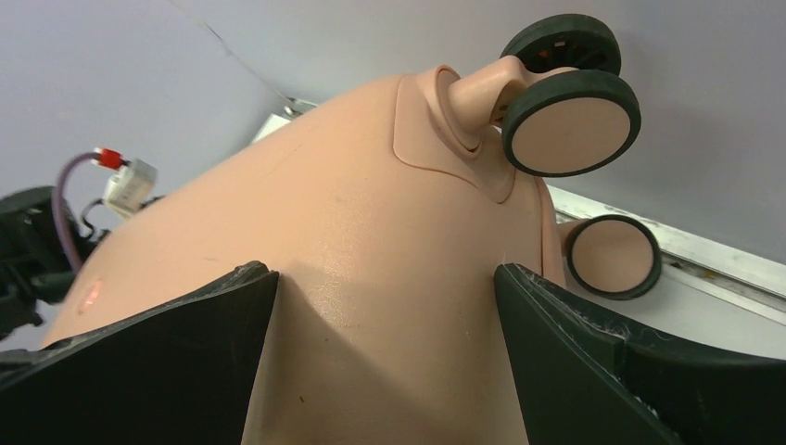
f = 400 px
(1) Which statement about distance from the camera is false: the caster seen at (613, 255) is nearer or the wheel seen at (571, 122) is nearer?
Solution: the caster is nearer
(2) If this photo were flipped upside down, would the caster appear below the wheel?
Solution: no
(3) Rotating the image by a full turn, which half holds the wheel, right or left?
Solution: right
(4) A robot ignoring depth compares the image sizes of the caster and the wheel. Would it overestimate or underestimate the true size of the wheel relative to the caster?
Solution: overestimate
